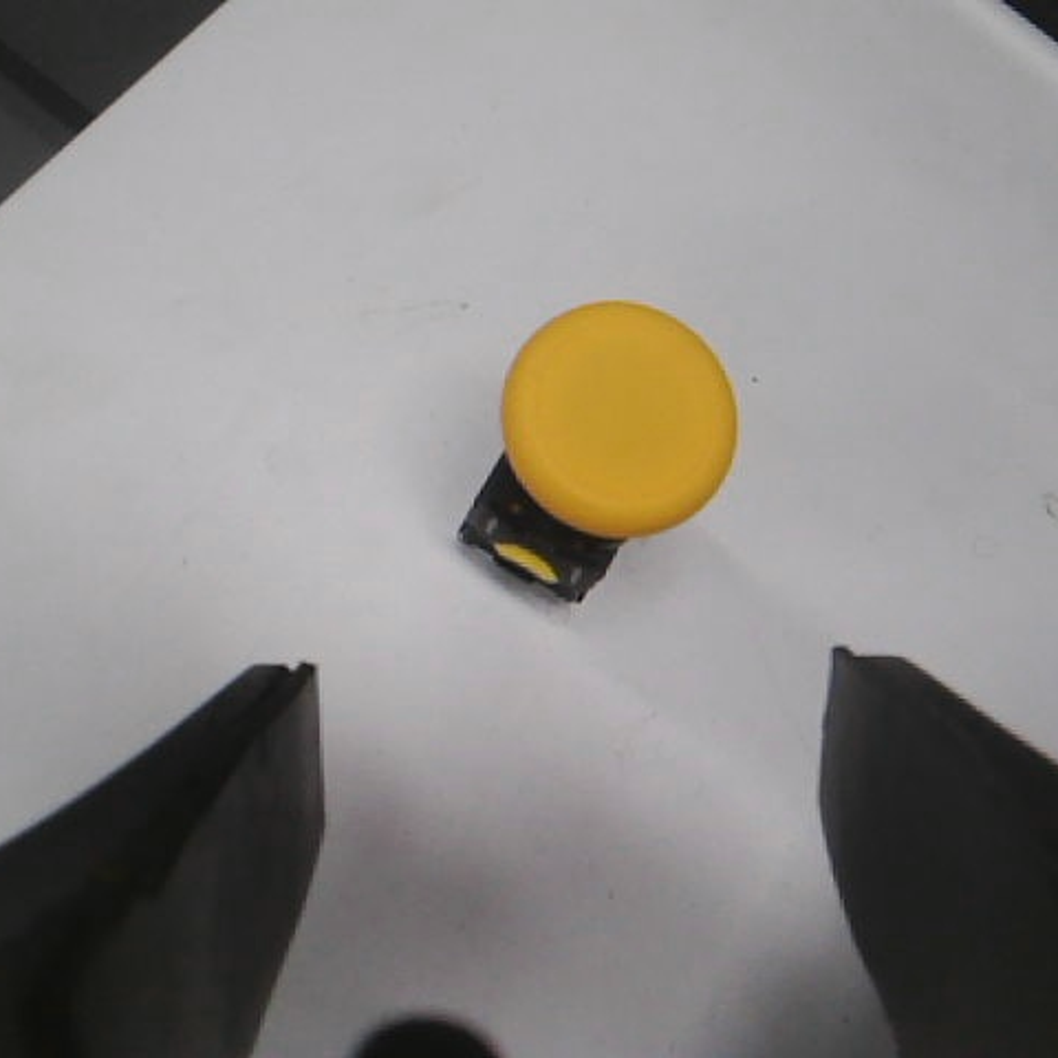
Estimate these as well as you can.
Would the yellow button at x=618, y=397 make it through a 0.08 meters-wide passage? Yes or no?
Yes

